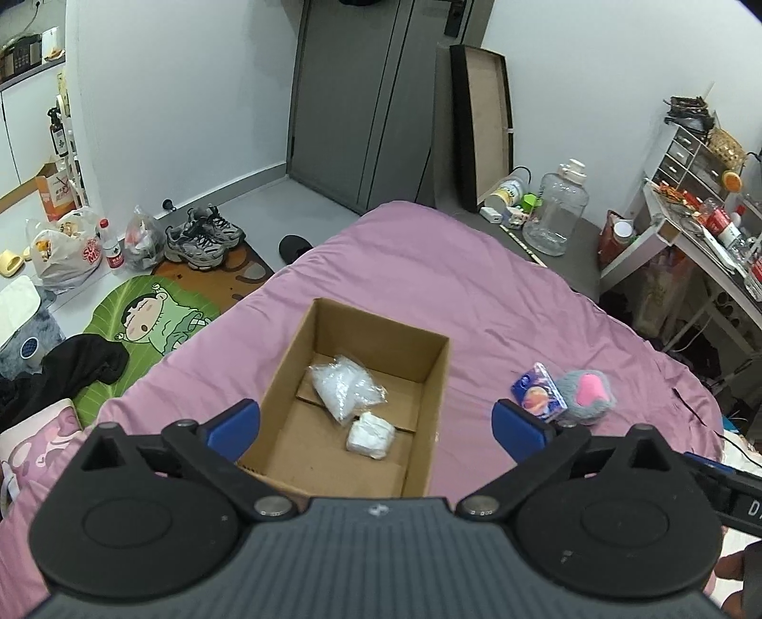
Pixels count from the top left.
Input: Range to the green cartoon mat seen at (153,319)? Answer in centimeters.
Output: 93.0 centimeters
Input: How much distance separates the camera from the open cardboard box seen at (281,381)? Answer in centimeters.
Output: 32.1 centimeters
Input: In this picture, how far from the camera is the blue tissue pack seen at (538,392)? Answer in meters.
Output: 0.407 meters
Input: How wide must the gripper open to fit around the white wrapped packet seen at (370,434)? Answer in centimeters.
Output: 4.5 centimeters
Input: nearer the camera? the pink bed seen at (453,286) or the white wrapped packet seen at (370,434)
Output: the white wrapped packet
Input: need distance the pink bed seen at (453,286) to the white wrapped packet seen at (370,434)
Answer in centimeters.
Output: 29.2 centimeters
